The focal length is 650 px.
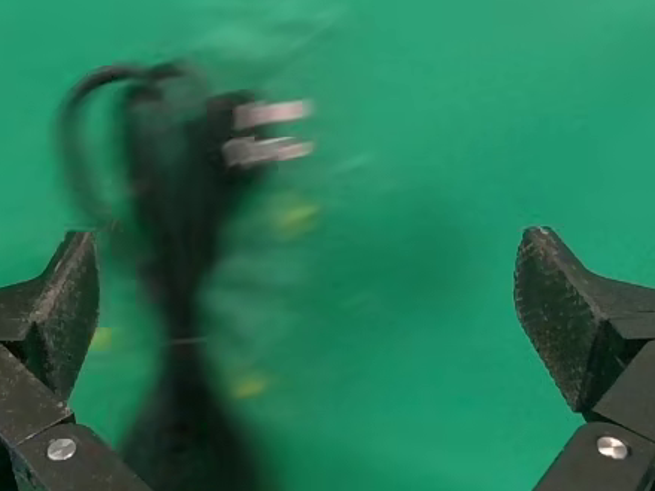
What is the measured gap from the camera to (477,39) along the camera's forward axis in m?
0.23

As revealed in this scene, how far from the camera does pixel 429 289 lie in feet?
0.75

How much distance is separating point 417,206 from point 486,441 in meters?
0.08

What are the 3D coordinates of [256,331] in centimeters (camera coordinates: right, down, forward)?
(-2.6, 3.0, 23.0)

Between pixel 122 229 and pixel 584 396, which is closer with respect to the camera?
pixel 584 396

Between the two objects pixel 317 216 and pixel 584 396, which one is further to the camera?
pixel 317 216

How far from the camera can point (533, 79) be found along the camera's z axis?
0.759ft

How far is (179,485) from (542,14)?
0.21 metres

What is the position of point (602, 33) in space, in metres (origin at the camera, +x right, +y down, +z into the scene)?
(0.095, -0.074, 0.232)

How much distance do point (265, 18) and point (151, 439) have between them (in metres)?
0.16

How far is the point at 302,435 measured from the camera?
0.752 feet

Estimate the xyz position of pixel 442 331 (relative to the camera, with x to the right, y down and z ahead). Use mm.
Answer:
(39, 29, 229)

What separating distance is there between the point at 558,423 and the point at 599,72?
12.1 cm

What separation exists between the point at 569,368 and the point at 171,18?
18.2 centimetres

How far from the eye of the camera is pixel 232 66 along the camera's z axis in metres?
0.23

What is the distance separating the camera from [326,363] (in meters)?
0.23

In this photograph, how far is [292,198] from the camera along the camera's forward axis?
231mm

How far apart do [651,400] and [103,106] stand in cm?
20.1

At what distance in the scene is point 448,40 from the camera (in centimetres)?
23.3

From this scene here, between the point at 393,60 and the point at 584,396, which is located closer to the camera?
the point at 584,396

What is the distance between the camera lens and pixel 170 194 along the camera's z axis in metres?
0.23
